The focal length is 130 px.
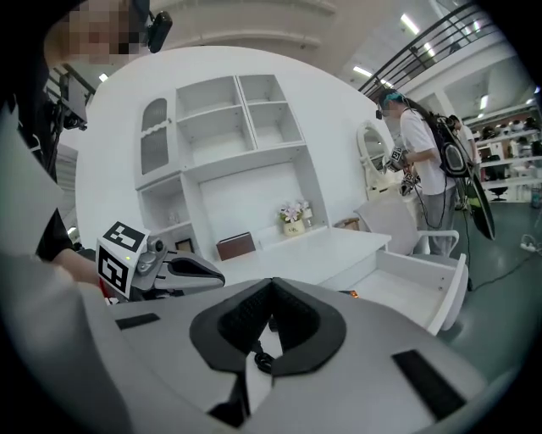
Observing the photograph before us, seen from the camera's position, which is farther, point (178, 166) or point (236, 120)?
point (236, 120)

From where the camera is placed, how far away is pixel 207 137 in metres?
0.788

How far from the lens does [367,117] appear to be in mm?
1172

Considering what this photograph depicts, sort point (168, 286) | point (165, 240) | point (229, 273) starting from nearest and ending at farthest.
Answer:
point (168, 286) → point (229, 273) → point (165, 240)

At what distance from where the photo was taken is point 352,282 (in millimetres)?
373

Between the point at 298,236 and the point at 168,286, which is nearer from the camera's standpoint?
the point at 168,286

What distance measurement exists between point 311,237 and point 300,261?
248mm

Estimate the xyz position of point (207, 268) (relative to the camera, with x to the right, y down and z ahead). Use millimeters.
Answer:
(-110, 88, 195)

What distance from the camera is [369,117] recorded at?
1180 millimetres

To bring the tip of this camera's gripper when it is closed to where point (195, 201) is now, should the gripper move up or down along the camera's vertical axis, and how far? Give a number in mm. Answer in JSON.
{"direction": "up", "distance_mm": 138}

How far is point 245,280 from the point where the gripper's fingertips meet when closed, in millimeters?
353

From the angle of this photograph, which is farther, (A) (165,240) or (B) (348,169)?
(B) (348,169)

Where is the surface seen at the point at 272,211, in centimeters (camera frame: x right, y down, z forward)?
(-0.3, -3.4, 90.2)

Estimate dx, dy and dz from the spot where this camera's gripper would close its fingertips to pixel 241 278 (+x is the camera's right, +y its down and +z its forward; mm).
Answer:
(-103, 168, 316)

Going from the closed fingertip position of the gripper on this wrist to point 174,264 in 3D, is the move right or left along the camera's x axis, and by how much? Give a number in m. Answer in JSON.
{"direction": "left", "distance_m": 0.157}

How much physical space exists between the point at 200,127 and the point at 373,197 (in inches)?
60.29

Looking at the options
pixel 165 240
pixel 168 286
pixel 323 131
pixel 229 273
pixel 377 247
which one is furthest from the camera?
pixel 323 131

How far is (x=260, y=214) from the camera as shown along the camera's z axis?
0.885 metres

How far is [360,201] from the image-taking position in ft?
3.564

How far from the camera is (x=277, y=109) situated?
0.713 m

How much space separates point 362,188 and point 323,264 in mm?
1116

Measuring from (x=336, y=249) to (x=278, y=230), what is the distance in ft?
1.632

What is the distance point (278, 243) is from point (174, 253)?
1.758 ft

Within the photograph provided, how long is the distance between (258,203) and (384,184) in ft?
4.250

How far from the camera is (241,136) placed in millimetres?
843

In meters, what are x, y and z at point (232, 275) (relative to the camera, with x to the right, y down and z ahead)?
(-0.159, 0.232, 0.466)

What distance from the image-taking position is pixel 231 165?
27.69 inches
